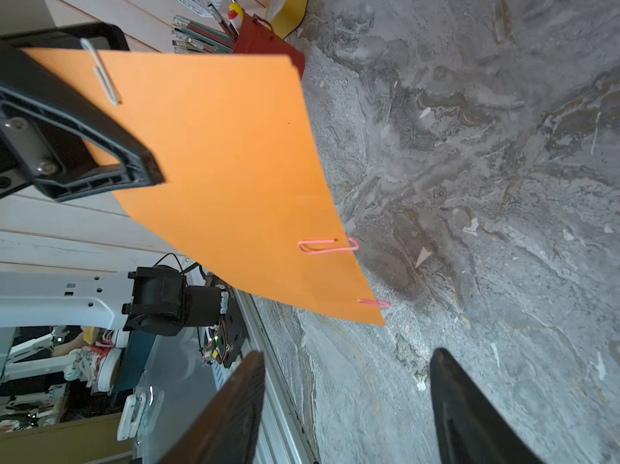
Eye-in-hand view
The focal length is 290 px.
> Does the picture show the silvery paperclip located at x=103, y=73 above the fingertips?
yes
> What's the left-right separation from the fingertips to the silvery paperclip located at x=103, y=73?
left 3.4 inches
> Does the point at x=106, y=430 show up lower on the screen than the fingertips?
yes
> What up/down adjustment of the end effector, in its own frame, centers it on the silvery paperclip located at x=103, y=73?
up 3.2 inches
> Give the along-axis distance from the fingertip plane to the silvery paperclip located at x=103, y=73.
1.7 inches
